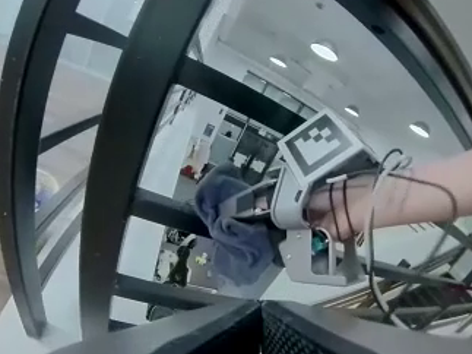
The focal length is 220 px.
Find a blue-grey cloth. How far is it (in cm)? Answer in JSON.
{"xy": [243, 258], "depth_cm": 25.4}
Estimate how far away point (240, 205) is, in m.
0.240
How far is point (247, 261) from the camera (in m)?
0.250
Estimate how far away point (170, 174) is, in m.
1.544
